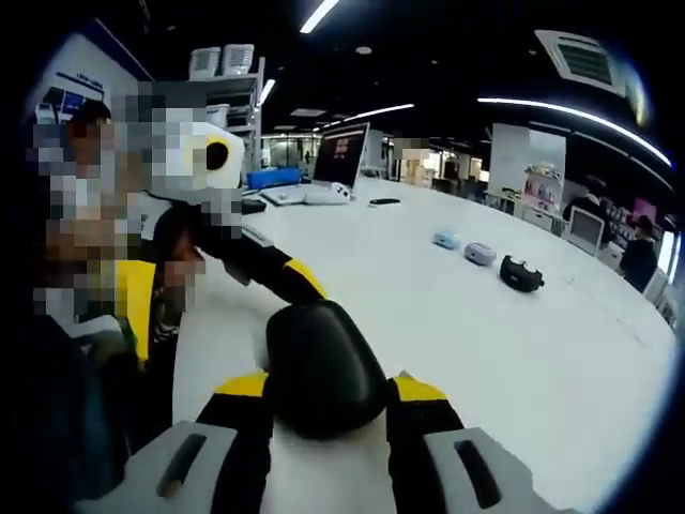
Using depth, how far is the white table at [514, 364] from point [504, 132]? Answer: 587.7 centimetres
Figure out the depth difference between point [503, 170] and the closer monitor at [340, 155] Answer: 296.4 centimetres
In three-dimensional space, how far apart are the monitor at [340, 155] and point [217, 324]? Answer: 72.8 centimetres
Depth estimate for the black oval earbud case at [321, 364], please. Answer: 10.5 centimetres
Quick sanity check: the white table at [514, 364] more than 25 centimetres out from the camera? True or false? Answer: False
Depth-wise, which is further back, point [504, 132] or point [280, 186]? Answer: Point [504, 132]
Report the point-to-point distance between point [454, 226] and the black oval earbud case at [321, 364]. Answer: 50.0 centimetres
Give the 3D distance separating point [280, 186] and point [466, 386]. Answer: 99.9 centimetres
